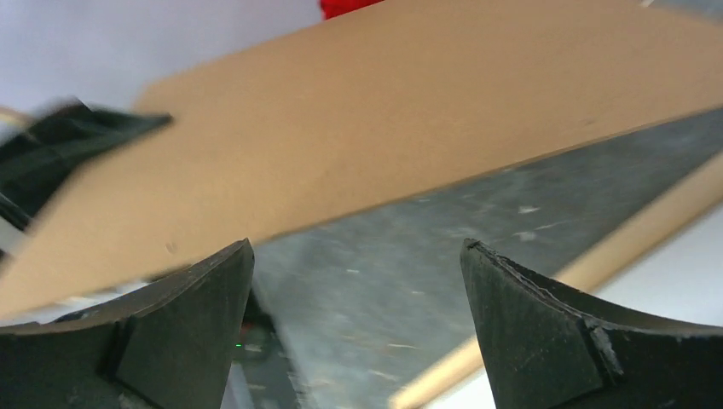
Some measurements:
I need the actual distance from point (244, 333) to point (406, 151), not the on-screen one. In mm, please. No need to be exact. Number only. Answer: 481
Give me the depth of the board at (384, 119). In mm, please. No need to be exact. Number only. Answer: 212
Estimate the camera's range to point (137, 37). In mm, please. No need to be exact. Number only. Answer: 587
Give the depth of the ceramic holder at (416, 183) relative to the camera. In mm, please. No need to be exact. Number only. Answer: no ceramic holder visible
